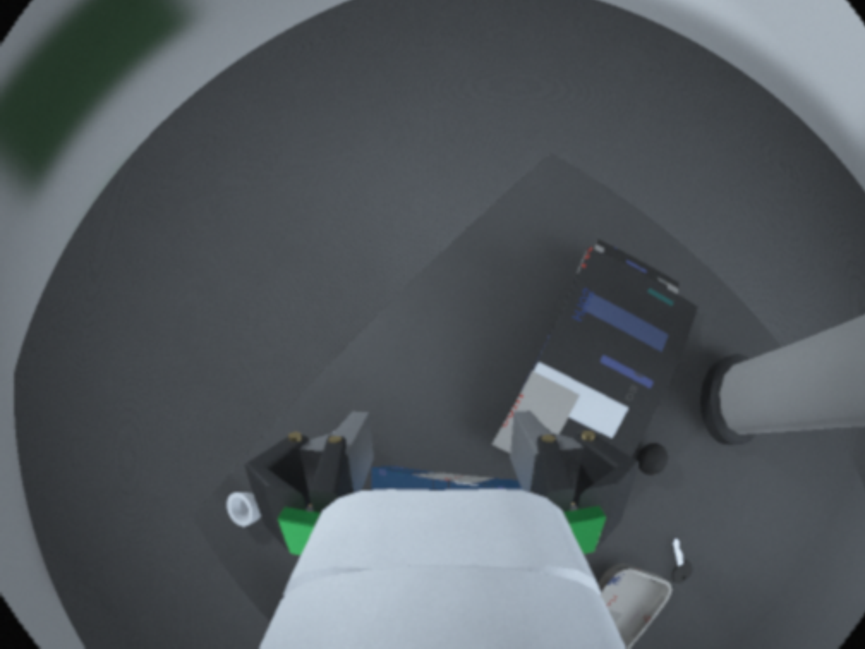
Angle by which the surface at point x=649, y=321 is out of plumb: 75 deg
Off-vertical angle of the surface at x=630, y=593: 90 deg
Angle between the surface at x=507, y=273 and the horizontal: 0 deg
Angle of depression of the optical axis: 70 deg
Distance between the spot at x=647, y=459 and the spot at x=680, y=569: 13.8 cm
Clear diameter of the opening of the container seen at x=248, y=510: 2.5 cm
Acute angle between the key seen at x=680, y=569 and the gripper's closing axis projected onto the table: 71 deg
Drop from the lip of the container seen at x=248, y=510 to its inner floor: 1.4 cm
